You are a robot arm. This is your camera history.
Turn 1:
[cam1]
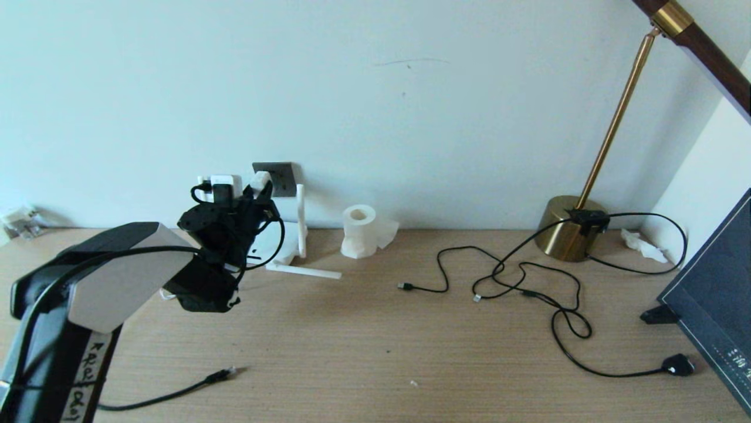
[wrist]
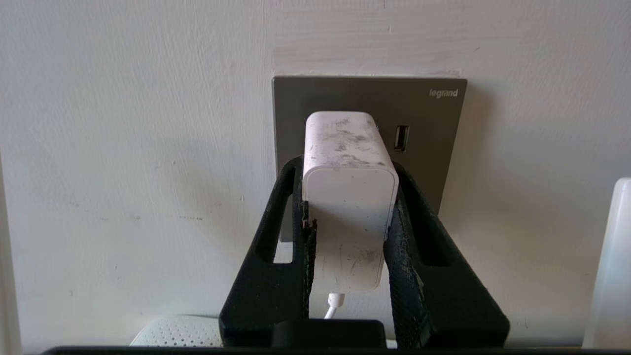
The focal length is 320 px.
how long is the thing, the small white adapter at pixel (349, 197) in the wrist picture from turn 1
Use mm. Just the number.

73

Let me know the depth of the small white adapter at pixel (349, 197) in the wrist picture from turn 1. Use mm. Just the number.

103

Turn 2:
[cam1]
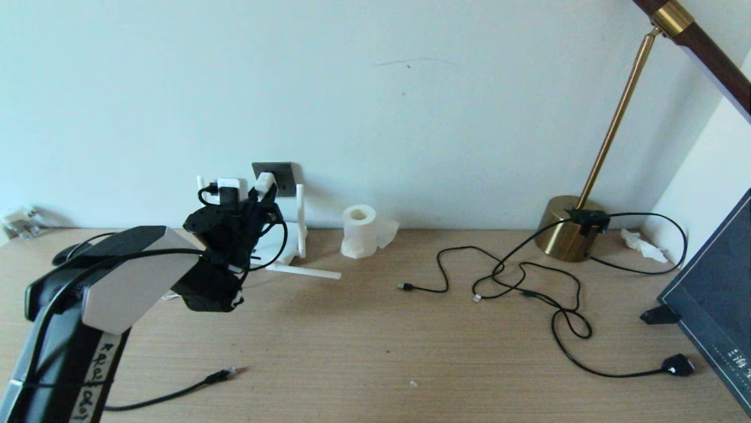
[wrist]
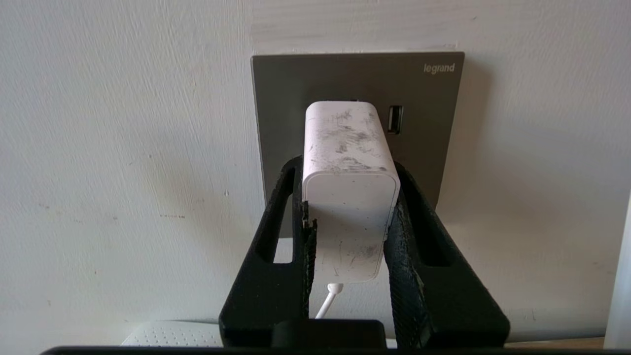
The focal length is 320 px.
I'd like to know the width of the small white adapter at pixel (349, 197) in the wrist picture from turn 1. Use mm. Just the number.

28

